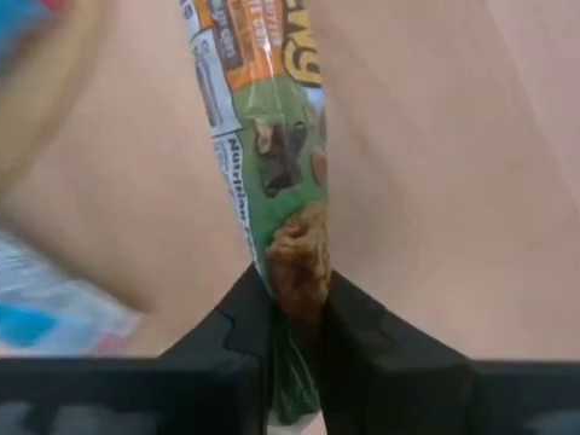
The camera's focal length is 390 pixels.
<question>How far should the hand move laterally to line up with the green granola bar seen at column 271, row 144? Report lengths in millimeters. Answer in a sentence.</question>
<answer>The arm's lateral step to align the jaws with the green granola bar seen at column 271, row 144 is 6 millimetres to the left.</answer>
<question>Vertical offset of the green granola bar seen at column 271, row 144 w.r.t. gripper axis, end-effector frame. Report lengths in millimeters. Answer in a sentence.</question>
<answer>In the tool frame, the up-or-down offset from the tool line to the green granola bar seen at column 271, row 144 is 42 millimetres up.</answer>
